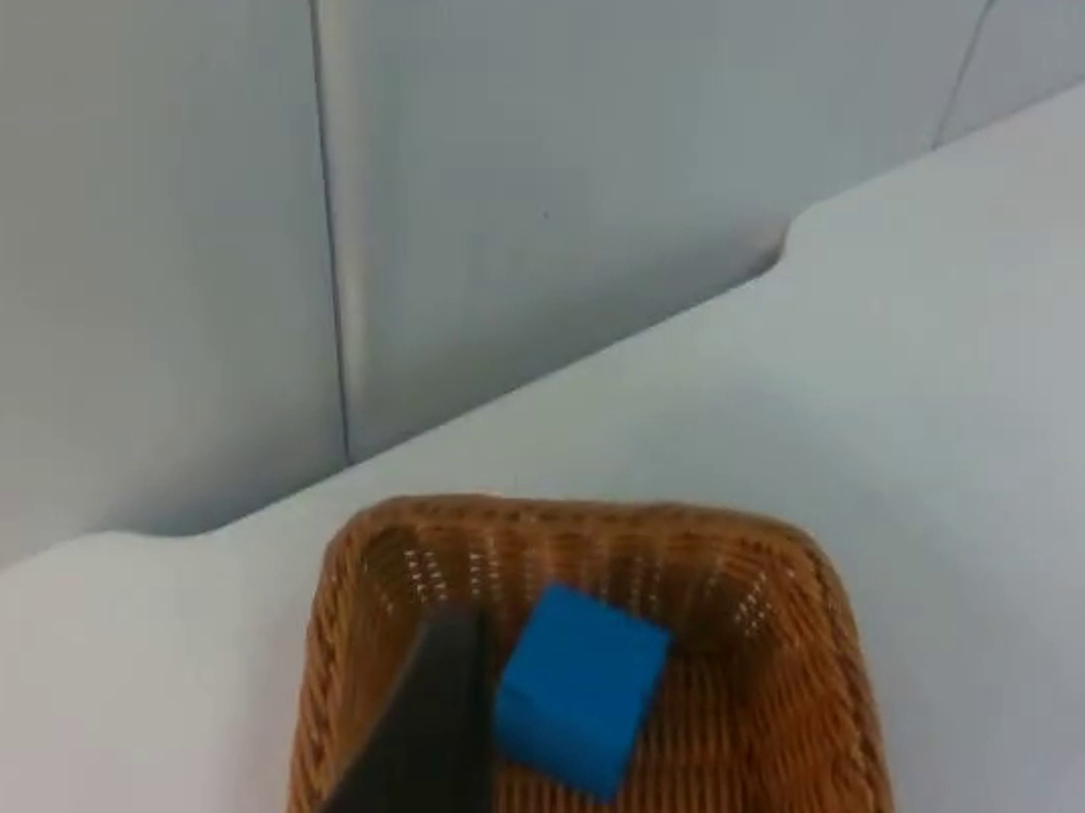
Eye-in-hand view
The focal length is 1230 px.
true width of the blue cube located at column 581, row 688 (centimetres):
5
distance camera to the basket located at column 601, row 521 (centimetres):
48
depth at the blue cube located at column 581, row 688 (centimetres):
43
